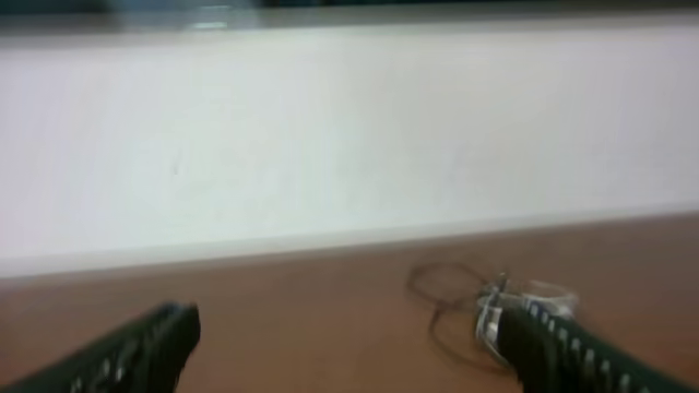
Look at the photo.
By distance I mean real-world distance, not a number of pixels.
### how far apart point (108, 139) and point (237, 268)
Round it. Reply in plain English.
About 11 inches.

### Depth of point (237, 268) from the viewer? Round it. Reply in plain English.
It's about 23 inches away.

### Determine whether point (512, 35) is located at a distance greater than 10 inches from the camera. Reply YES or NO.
YES

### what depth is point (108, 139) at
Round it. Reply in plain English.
I'd estimate 22 inches.

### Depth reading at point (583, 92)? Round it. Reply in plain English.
Estimated at 25 inches.

